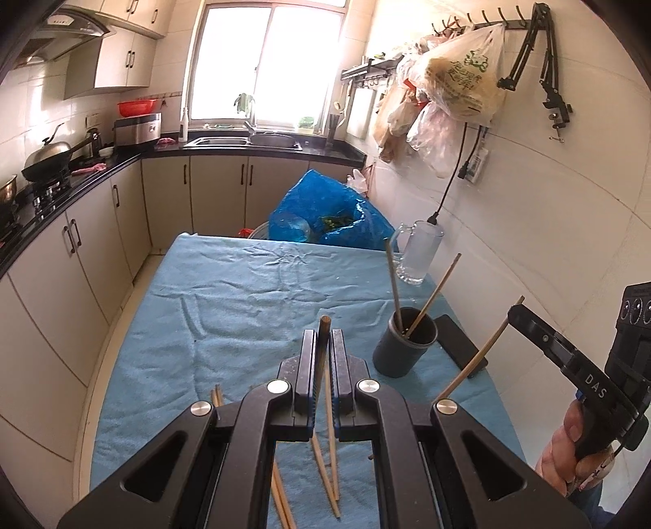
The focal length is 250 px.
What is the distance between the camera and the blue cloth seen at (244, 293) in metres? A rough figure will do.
0.5
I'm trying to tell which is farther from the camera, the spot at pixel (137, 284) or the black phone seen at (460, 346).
spot at pixel (137, 284)
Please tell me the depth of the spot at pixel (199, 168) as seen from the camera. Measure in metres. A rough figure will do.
1.3
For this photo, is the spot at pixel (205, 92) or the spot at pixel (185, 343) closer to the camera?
spot at pixel (185, 343)
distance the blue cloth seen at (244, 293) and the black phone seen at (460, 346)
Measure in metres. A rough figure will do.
0.5
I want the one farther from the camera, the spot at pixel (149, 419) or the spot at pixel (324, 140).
spot at pixel (324, 140)
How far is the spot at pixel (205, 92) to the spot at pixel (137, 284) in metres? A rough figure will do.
1.6
